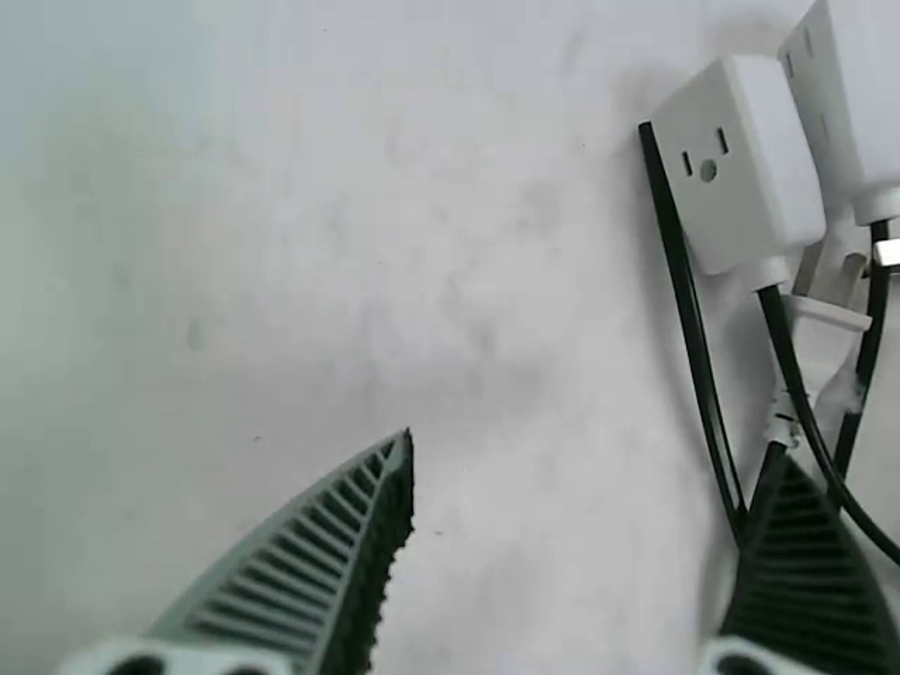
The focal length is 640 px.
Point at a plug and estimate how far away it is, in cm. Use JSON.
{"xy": [738, 168], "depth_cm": 14.1}
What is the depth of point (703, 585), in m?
0.156
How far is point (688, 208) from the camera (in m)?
0.154
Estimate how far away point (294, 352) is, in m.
0.164
